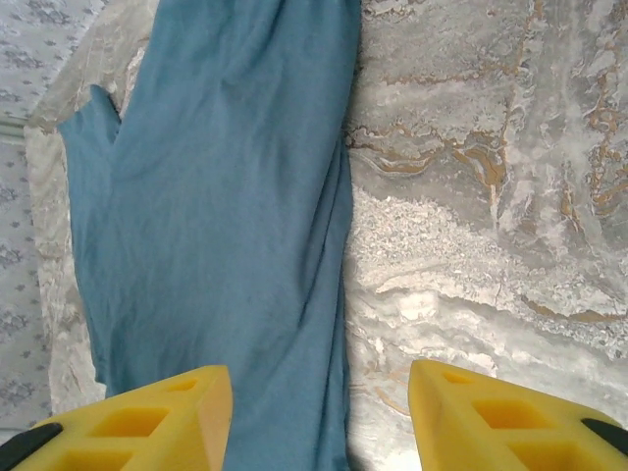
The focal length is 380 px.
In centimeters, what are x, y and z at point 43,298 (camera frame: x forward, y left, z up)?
(62.3, 44.6, -10.3)

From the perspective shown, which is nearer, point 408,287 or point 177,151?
point 408,287

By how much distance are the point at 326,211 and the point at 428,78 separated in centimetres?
9.7

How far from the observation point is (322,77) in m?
0.237

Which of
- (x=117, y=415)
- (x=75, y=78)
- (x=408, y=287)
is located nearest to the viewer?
(x=117, y=415)

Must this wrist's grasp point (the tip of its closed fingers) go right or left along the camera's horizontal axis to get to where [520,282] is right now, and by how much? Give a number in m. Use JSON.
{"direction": "right", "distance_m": 0.099}

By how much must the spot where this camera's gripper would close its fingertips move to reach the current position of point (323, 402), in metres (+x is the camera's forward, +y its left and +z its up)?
(0.152, -0.004, -0.072)

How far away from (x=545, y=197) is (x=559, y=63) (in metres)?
0.062

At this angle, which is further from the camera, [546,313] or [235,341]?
[235,341]

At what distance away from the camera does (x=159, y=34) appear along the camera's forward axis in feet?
1.102

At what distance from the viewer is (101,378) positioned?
1.521 feet

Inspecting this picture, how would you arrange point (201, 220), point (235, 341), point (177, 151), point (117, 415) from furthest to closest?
1. point (177, 151)
2. point (201, 220)
3. point (235, 341)
4. point (117, 415)

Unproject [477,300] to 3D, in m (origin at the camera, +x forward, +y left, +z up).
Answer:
(0.198, -0.084, -0.034)

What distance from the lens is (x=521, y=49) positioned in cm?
18.3

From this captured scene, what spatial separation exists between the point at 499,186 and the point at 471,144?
0.088ft

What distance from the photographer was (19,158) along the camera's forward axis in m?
0.716

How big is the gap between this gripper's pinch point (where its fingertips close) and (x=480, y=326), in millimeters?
135

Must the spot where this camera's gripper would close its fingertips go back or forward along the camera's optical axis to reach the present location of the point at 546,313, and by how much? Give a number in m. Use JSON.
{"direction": "forward", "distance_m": 0.086}

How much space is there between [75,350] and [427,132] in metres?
0.566

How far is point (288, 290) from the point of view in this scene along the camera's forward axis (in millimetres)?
251

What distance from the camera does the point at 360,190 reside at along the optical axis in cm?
24.2

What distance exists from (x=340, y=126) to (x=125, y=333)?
0.342 meters

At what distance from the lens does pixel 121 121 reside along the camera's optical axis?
1.453 ft

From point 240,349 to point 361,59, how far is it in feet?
0.708

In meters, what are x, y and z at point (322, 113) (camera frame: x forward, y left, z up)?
(0.236, -0.004, 0.075)

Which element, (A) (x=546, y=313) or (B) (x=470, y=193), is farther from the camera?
(B) (x=470, y=193)

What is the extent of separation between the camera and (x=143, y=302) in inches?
15.40
